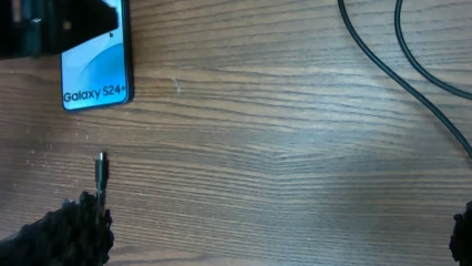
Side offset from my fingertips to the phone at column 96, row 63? The TCP must translate sideways to align with the phone at column 96, row 63, by 18.6 centimeters to the left.
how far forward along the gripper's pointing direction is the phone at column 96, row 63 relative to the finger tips Projected onto the approach axis, the distance from the fingertips to the phone at column 96, row 63 comes to 24.7 centimeters.
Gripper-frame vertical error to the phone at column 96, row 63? The TCP, moving up or down in the tool frame to center on the phone at column 96, row 63, needs to go 5.2 centimeters down.
